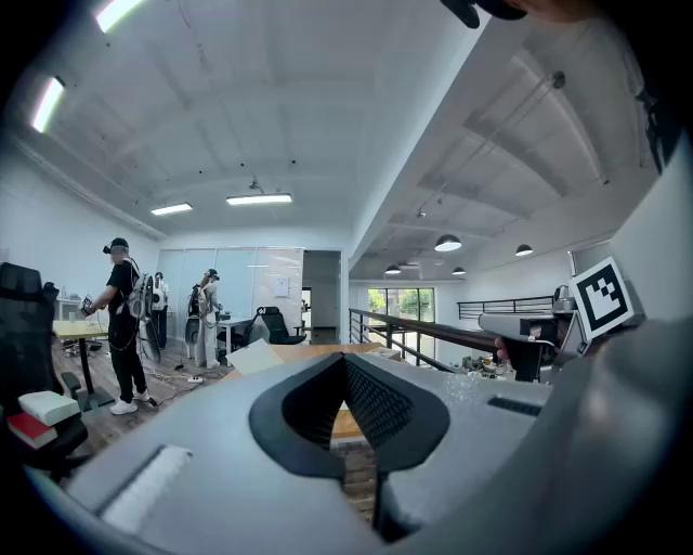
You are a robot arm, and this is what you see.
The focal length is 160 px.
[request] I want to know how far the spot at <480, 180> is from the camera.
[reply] 262.9 centimetres.
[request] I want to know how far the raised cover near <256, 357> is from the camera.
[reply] 61.6 centimetres.
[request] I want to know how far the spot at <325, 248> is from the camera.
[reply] 371.8 centimetres.
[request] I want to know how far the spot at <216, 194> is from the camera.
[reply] 308.4 centimetres.
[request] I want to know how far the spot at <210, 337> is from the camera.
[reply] 206.4 centimetres.
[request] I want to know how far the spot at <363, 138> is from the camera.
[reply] 217.5 centimetres.
